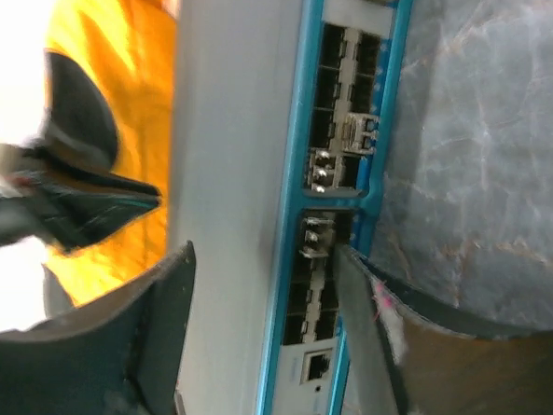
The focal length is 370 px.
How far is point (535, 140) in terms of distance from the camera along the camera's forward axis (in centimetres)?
9.3

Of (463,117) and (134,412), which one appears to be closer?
(134,412)

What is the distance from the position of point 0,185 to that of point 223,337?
230 millimetres

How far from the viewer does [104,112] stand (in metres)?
0.403

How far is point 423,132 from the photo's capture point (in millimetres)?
125

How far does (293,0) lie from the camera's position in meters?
0.129

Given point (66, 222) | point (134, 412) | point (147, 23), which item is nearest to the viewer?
point (134, 412)

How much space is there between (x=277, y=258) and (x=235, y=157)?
0.223ft

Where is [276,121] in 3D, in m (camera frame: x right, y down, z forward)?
(0.000, -0.033, 0.141)

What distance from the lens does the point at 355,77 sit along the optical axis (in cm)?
13.0

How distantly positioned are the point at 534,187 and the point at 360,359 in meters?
0.070

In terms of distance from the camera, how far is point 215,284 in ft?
0.707

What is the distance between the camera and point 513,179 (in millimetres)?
98

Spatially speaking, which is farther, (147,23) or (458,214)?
(147,23)

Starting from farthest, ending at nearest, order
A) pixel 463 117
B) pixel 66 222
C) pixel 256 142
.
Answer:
pixel 66 222 → pixel 256 142 → pixel 463 117

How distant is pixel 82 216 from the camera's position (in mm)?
337

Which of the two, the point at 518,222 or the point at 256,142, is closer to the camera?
the point at 518,222

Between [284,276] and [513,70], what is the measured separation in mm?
97

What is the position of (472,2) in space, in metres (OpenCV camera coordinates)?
(0.059, -0.061, 0.109)

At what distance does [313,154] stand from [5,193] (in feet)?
0.939

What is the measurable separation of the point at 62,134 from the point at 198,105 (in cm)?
22.0

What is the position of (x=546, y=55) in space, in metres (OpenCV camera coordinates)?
(0.067, -0.038, 0.091)

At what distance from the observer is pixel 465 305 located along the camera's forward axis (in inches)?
4.39
